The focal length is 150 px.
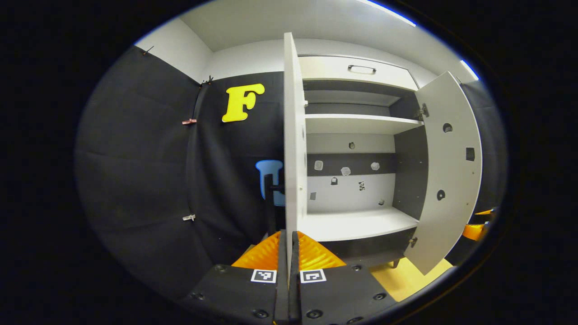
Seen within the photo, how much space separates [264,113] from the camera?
0.661 m

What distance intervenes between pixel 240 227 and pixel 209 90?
92.5 cm

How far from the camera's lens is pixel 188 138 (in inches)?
27.03

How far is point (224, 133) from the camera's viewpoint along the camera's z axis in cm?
67.0

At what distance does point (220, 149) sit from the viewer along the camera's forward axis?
66.9 cm

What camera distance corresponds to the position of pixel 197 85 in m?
0.676

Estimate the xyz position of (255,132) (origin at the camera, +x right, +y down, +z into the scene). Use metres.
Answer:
(-0.157, -0.175, 0.664)

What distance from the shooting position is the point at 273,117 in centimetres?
66.2

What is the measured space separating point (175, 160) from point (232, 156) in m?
0.341

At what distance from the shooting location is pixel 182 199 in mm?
634

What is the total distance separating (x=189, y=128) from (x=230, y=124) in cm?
29.3

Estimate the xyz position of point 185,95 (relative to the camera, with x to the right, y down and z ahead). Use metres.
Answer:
(-0.613, -0.474, 0.607)

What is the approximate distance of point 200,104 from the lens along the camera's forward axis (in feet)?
2.229

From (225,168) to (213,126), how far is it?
0.885 feet

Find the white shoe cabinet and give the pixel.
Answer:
[356,223]
